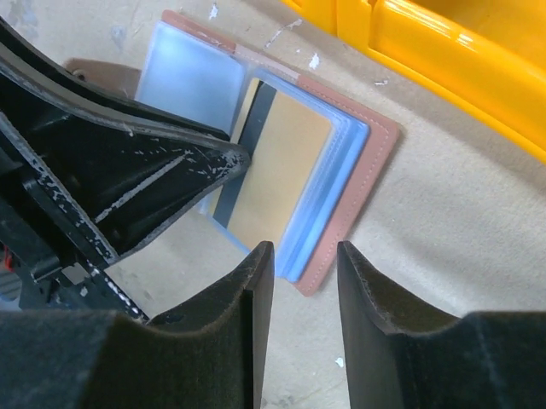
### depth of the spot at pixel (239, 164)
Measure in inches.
7.6

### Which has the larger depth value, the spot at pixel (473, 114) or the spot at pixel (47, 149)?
spot at pixel (47, 149)

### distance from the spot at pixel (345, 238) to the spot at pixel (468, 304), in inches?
2.6

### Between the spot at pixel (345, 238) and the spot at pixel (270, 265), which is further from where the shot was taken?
spot at pixel (345, 238)

